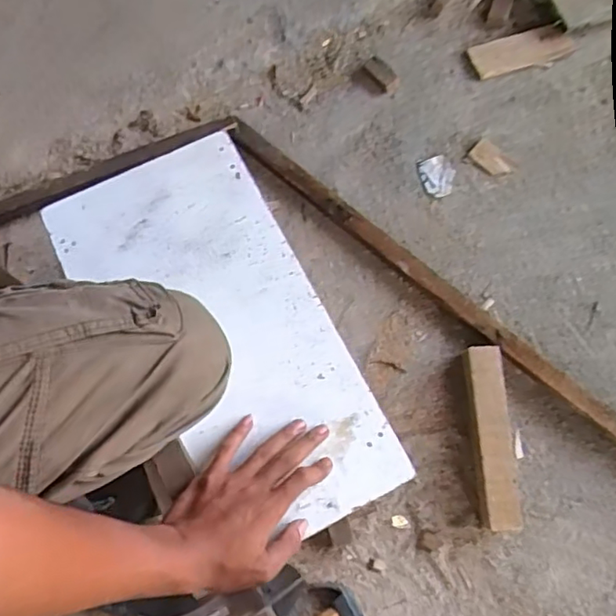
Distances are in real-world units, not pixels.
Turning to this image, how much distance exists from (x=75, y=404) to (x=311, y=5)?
855 millimetres

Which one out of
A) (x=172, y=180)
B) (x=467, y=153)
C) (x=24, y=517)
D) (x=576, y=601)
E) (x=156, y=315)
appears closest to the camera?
(x=24, y=517)

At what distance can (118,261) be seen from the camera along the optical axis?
618mm

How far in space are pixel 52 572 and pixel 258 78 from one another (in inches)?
33.93

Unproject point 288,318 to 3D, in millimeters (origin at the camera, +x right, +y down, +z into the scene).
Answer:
(-20, 11, 595)

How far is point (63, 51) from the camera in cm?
99.4

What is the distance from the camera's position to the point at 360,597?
75.7 centimetres

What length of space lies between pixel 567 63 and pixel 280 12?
487mm

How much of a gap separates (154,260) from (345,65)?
0.58 metres

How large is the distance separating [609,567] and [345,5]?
938 mm

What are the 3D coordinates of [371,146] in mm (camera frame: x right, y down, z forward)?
(102, -262, 959)

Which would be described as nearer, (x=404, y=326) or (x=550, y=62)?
(x=404, y=326)

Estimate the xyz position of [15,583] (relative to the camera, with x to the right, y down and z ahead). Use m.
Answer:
(-0.148, 0.139, 0.299)

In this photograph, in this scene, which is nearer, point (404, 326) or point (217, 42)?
point (404, 326)

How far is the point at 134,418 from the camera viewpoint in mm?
421

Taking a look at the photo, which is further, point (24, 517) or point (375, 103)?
point (375, 103)

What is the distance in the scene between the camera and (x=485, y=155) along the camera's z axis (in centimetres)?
93.6

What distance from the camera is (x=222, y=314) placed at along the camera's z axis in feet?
1.96

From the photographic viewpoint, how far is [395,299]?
0.87 m

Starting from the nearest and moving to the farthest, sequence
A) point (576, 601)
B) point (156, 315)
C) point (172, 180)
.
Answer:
1. point (156, 315)
2. point (172, 180)
3. point (576, 601)

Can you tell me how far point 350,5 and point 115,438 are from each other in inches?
34.10

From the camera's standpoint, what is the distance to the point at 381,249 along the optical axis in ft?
2.89

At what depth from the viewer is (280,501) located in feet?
1.64
